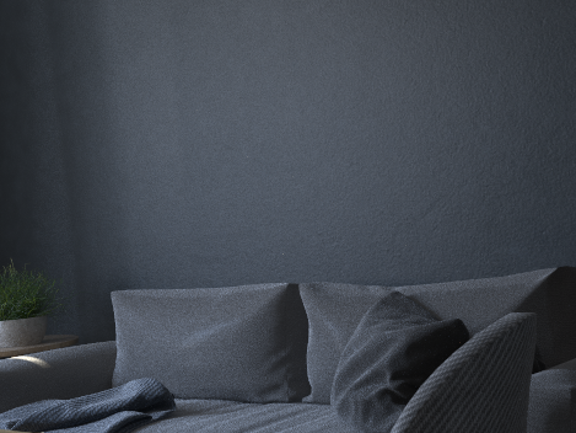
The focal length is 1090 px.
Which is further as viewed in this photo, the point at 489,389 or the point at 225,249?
the point at 225,249

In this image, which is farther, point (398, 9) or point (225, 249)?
point (225, 249)

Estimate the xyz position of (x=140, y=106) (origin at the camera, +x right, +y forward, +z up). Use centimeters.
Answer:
(-59, 430, 44)

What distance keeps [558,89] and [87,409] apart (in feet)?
5.60

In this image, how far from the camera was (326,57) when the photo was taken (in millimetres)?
3734

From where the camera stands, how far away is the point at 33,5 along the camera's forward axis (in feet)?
15.3

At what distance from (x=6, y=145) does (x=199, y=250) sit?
1257 mm

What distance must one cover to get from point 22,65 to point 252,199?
144 centimetres

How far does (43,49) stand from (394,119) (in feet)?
5.94

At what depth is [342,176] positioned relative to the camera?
12.2 feet

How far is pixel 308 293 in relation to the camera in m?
3.43

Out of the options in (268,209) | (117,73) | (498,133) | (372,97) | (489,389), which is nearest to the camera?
(489,389)

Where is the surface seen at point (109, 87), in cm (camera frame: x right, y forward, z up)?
(-73, 441, 53)

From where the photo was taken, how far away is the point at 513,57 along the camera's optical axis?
3.32 metres

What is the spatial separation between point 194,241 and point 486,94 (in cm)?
132

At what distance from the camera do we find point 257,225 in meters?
3.97

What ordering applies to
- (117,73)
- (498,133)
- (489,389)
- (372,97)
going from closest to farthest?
(489,389) < (498,133) < (372,97) < (117,73)

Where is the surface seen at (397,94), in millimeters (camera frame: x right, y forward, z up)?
(347, 3571, 393)

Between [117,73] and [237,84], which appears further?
[117,73]

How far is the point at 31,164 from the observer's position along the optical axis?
4.75 m

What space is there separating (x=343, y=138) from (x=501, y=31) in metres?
0.65

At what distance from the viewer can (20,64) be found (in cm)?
476

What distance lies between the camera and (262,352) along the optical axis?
138 inches
